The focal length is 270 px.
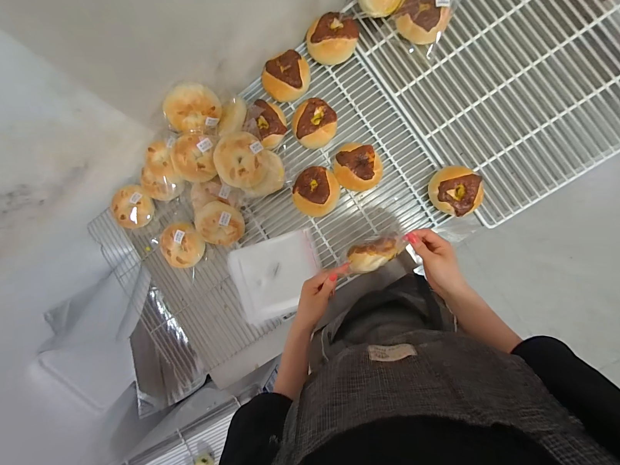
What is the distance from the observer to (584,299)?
3.945 ft

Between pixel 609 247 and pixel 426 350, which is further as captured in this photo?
pixel 609 247

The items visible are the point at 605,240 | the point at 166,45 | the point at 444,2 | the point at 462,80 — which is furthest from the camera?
the point at 605,240

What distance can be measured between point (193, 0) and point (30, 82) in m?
0.268

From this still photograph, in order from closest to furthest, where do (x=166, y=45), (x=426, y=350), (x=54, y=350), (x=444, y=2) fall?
(x=426, y=350) → (x=166, y=45) → (x=444, y=2) → (x=54, y=350)

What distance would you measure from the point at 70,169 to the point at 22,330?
1.867 feet

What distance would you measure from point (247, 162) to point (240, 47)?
22.3 centimetres

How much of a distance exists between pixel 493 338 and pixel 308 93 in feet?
1.999

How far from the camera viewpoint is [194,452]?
1.994 ft

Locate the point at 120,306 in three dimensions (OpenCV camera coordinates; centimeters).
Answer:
(-64.0, 24.9, 90.2)

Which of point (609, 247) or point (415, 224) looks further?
point (609, 247)

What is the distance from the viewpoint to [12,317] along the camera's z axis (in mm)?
738

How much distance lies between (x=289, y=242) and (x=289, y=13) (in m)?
0.465

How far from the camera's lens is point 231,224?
1.957 ft

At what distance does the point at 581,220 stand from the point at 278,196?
1349mm

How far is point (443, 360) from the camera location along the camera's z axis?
1.041 feet

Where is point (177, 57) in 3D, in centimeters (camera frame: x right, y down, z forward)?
(-23.3, -30.8, 46.9)

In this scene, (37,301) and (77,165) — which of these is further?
(37,301)

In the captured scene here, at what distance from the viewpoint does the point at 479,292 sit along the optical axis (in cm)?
124.0

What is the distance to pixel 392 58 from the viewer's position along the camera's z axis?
0.605 metres

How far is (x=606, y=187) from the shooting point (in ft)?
3.584

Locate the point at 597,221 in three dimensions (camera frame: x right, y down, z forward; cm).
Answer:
(123.0, -4.6, 114.0)

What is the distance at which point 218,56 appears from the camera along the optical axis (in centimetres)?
51.7
